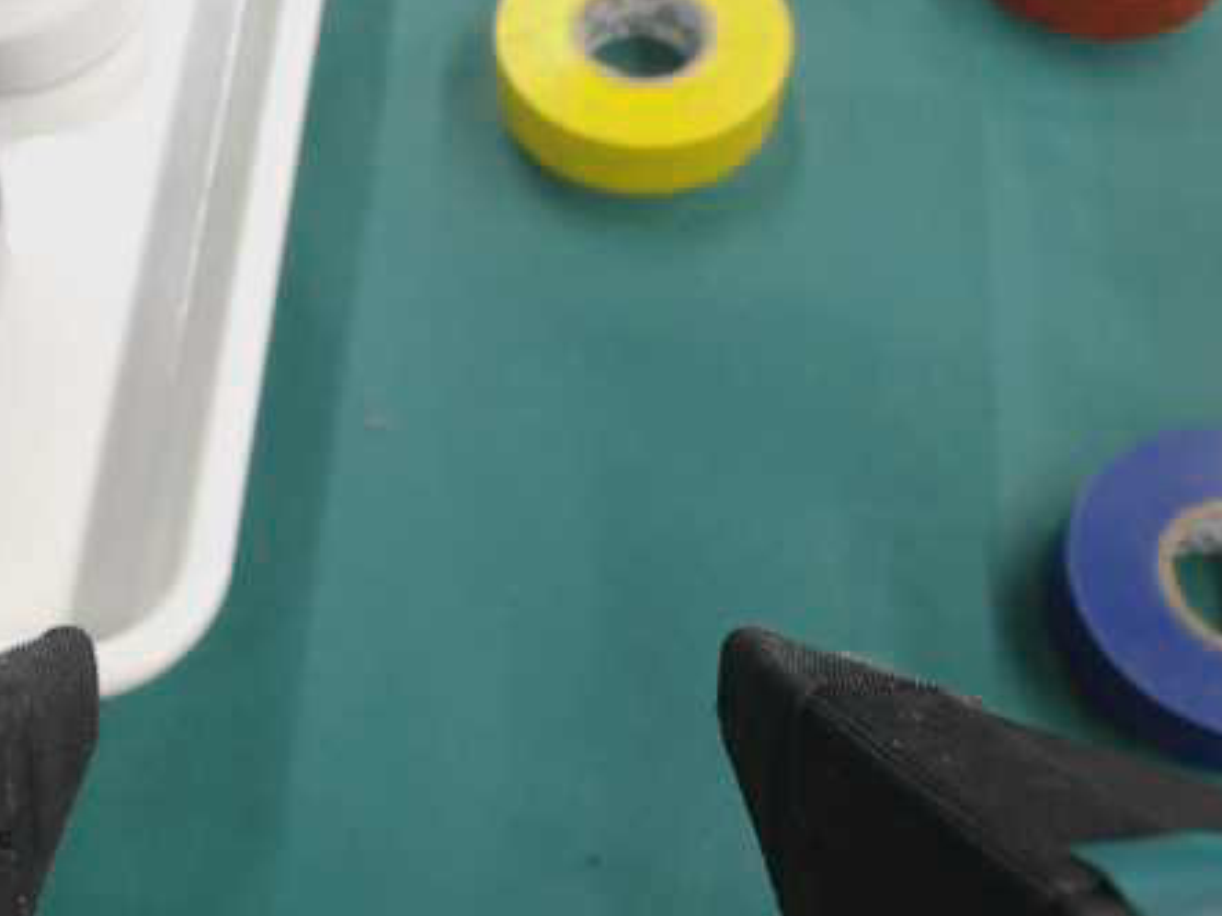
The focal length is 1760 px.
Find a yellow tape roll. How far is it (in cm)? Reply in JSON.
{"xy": [668, 131], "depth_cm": 43.0}
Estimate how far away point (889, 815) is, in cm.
12.2
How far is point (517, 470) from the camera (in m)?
0.41
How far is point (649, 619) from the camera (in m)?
0.39
